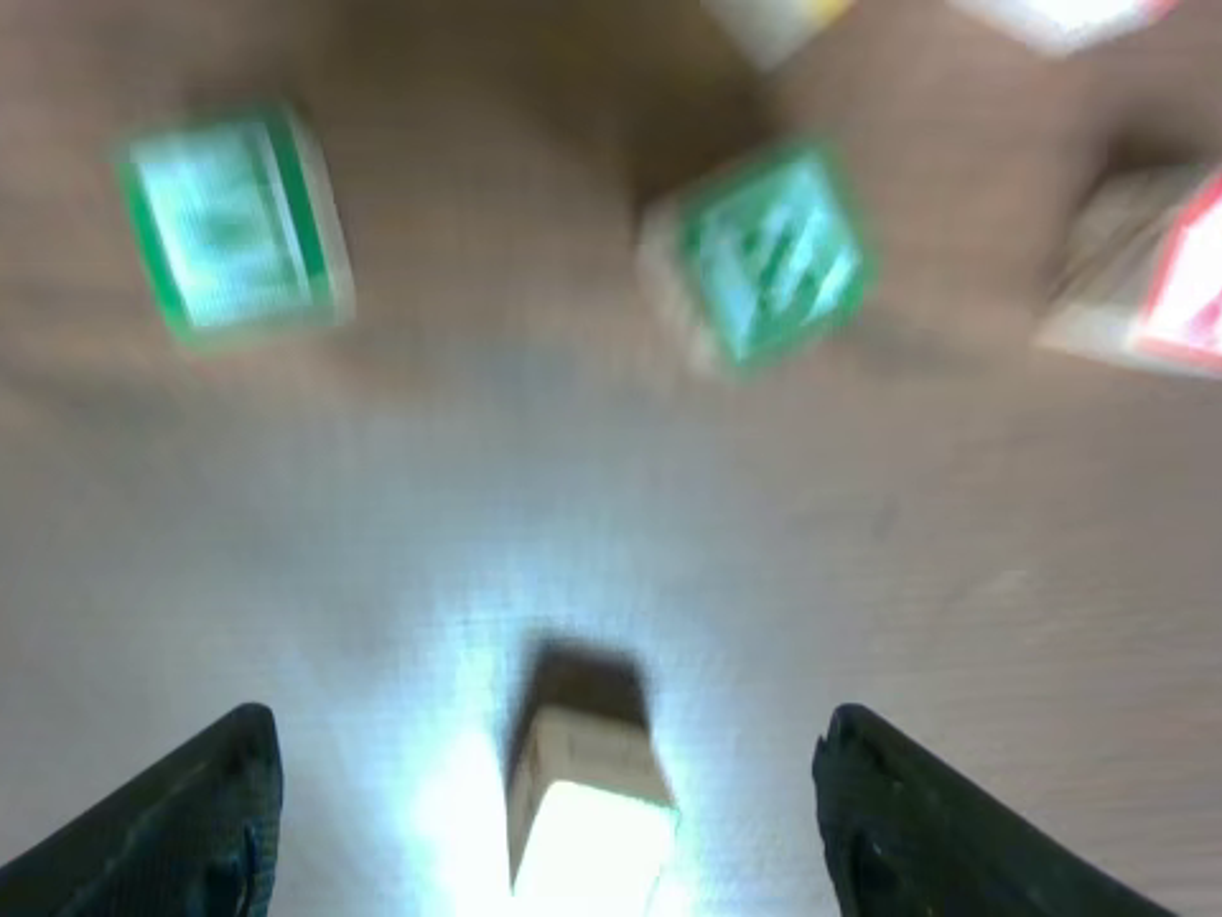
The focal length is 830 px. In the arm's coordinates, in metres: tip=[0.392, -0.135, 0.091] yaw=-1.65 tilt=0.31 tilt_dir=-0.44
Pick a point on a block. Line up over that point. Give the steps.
Block: pixel (1202, 240)
Where the gripper would land: (492, 537)
Offset right in the image: about 0.135 m
Offset up in the image: about 0.065 m
Image right, in the arm's axes = (cos(yaw), sin(yaw)) = (cos(-1.65), sin(-1.65)) = (-0.079, -0.997)
Image up, in the arm's axes = (-sin(yaw), cos(yaw)) = (0.997, -0.079)
Move = offset right * image right + offset up * image up = 0.135 * (-0.079, -0.997) + 0.065 * (0.997, -0.079) = (0.054, -0.140) m
Goal = tip + move = (0.392, -0.135) + (0.054, -0.140) = (0.446, -0.275) m
Length of the move = sqrt(0.054^2 + (-0.140)^2) = 0.150 m
Lined up before the move (within 0.02 m)? 0.150 >= 0.02, so no
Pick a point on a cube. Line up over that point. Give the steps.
Cube: pixel (222, 179)
Where the gripper would land: (492, 537)
Offset right in the image: about -0.047 m
Offset up in the image: about 0.072 m
Image right, in the arm's axes = (cos(yaw), sin(yaw)) = (cos(-1.65), sin(-1.65)) = (-0.079, -0.997)
Image up, in the arm's axes = (-sin(yaw), cos(yaw)) = (0.997, -0.079)
Move = offset right * image right + offset up * image up = -0.047 * (-0.079, -0.997) + 0.072 * (0.997, -0.079) = (0.075, 0.041) m
Goal = tip + move = (0.392, -0.135) + (0.075, 0.041) = (0.467, -0.094) m
Length of the move = sqrt(0.075^2 + 0.041^2) = 0.085 m
Lined up before the move (within 0.02 m)? 0.085 >= 0.02, so no
